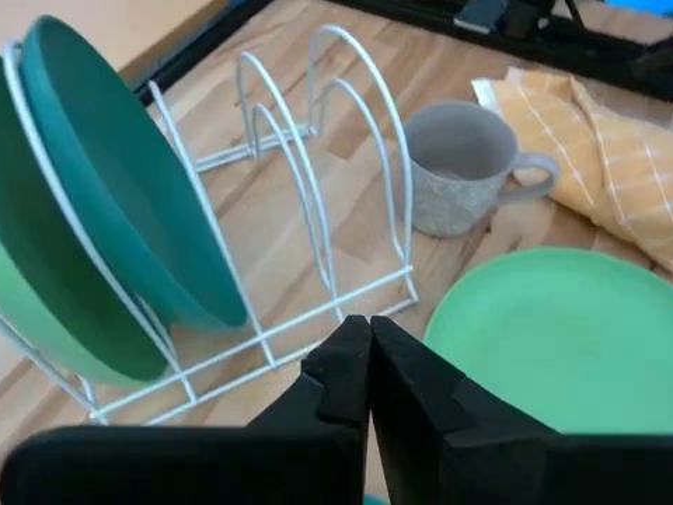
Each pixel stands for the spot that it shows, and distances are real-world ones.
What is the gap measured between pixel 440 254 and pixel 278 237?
0.163 m

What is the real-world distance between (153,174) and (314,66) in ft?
1.079

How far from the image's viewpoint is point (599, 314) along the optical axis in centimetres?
40.4

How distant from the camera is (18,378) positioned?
1.263ft

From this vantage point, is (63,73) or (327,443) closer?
(327,443)

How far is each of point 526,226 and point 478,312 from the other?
126 millimetres

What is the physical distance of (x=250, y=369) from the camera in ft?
1.279

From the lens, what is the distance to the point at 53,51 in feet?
0.883

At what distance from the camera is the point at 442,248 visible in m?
0.455

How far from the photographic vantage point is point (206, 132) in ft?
1.808

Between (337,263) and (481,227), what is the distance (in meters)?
0.152

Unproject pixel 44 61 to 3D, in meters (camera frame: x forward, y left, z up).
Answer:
(0.228, 0.153, 0.100)

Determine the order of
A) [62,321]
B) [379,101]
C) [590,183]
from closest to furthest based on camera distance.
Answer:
[62,321], [590,183], [379,101]

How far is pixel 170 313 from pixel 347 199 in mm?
261

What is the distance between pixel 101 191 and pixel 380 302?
0.269m

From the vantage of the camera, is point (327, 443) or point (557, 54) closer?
point (327, 443)

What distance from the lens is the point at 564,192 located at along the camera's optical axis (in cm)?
46.4

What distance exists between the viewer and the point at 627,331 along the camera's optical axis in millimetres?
396

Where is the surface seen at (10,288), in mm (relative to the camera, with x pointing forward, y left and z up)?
(206, 155, -17)

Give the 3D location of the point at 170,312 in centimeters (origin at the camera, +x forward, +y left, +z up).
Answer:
(27.2, 10.2, -3.6)

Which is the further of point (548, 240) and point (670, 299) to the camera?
point (548, 240)

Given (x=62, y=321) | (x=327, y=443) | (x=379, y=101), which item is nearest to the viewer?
(x=327, y=443)

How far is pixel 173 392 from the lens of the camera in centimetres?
37.9
